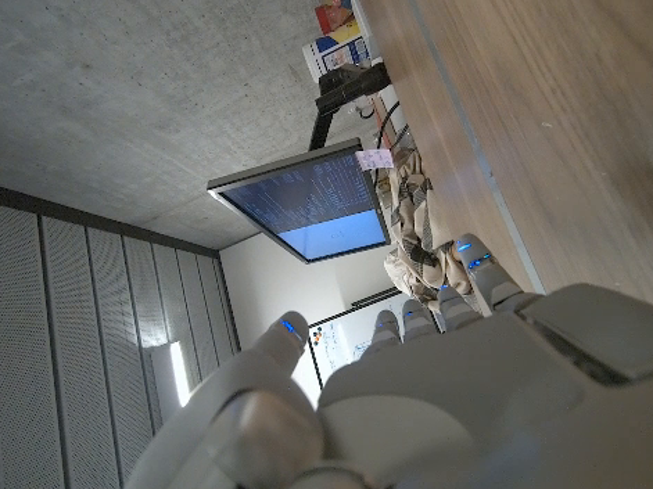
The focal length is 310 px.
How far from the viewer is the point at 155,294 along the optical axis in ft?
6.536

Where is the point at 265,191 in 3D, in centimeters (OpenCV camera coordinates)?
(-14.4, -11.7, 77.8)

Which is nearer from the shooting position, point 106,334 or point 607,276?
point 607,276

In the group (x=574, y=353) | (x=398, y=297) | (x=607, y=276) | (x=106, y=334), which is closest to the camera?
(x=574, y=353)

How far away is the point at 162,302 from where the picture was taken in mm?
2009

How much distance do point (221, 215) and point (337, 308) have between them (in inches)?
41.11

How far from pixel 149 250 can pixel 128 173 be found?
0.626 metres

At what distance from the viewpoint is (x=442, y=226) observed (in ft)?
1.930

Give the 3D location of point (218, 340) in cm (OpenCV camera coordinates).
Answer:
(-77.4, 64.7, 231.7)

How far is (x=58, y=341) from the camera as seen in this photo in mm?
1441

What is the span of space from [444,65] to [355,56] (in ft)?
2.628

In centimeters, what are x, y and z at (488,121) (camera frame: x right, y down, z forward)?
(12.0, -8.3, 21.8)

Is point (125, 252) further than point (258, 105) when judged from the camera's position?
Yes

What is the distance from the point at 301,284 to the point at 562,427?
2.472 m

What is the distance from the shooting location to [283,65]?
49.70 inches

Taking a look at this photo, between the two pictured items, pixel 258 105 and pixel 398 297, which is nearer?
pixel 258 105

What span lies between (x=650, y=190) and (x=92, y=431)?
1.865m

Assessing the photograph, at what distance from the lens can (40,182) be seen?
1.508 meters

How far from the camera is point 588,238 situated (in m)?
0.145

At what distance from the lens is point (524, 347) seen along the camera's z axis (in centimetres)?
6.2

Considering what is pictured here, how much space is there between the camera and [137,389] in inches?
64.73

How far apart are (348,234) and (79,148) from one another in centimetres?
118.2

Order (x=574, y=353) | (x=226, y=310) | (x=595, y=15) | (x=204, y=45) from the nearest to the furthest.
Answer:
(x=574, y=353) < (x=595, y=15) < (x=204, y=45) < (x=226, y=310)
